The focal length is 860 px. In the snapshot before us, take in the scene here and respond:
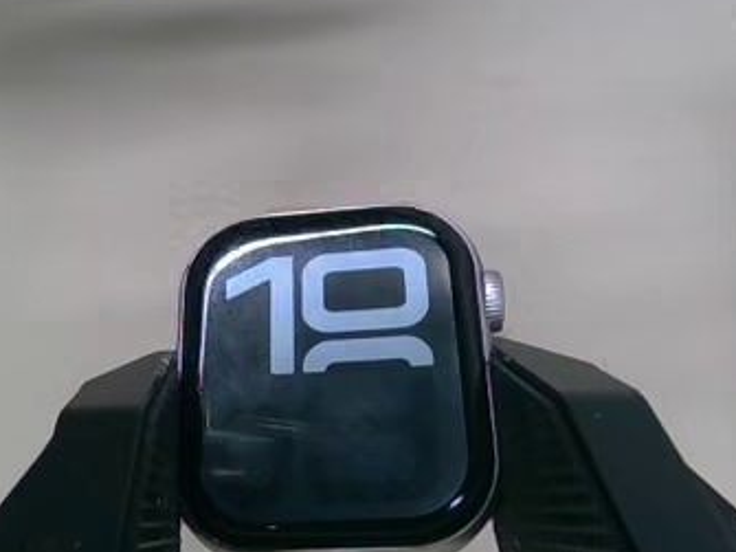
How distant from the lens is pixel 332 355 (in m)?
0.094

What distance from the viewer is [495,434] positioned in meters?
0.092

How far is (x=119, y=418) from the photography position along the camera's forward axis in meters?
0.078

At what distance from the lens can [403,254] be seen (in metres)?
0.101

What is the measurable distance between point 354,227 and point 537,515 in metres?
0.039

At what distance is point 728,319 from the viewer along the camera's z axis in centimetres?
21.8

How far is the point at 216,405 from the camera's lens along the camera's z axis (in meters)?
0.092

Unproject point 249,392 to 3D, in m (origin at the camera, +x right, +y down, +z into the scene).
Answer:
(-0.013, 0.013, 0.093)

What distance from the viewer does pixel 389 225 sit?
0.341 feet

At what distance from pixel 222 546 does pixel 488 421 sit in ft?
0.099

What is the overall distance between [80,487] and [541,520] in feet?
0.138

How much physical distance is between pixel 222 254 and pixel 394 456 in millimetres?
34

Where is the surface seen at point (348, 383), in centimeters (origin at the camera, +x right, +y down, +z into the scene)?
(-0.2, 1.1, 9.2)

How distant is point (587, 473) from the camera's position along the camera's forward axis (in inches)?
2.81

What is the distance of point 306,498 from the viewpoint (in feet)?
0.286

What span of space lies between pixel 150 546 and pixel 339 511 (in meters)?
0.025

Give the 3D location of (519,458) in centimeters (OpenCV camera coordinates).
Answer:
(1.5, 1.8, 8.8)
